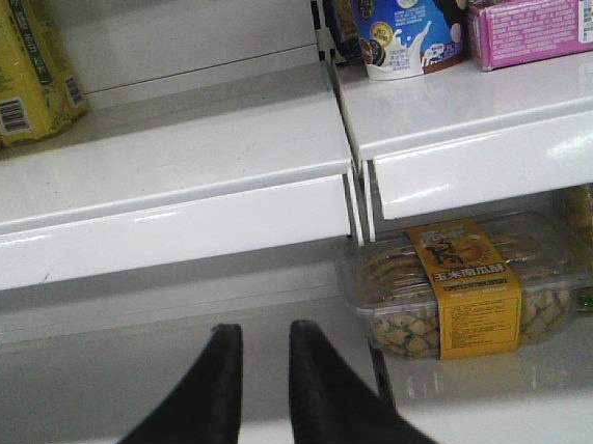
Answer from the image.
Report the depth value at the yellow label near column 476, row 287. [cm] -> around 46.7 cm
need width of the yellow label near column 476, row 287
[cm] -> around 7.3 cm
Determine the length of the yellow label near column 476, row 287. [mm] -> around 151 mm
